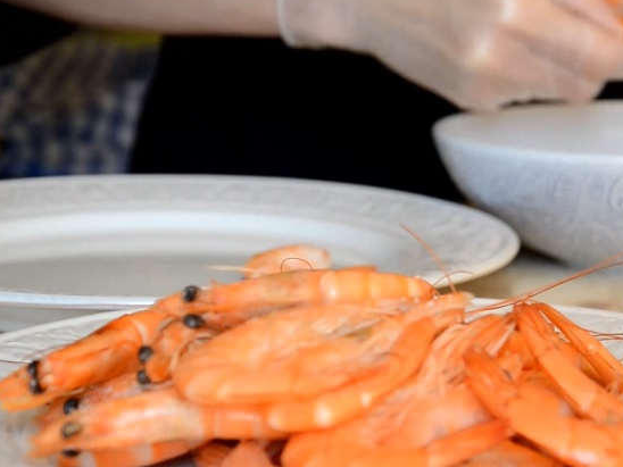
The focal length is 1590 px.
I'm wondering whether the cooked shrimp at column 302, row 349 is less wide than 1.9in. yes
